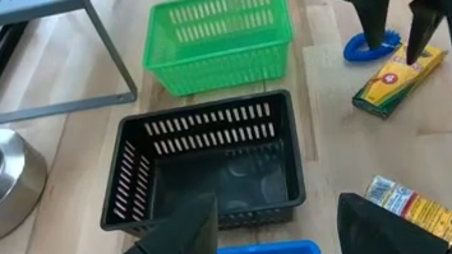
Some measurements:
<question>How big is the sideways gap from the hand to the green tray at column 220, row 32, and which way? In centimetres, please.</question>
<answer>left: 4 centimetres</answer>
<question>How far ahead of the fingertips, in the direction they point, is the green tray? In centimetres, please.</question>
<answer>41 centimetres</answer>
